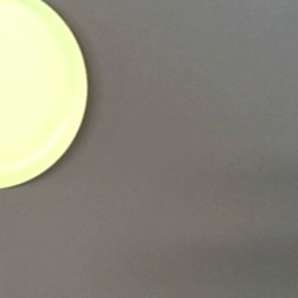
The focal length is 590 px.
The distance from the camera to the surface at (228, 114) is 56.7 centimeters.
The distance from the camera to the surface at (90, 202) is 56.4 centimeters.
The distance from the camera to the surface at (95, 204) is 56.5 centimeters.
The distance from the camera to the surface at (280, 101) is 57.1 centimeters.
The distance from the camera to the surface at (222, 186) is 57.8 centimeters.
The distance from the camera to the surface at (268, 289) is 60.2 centimeters.
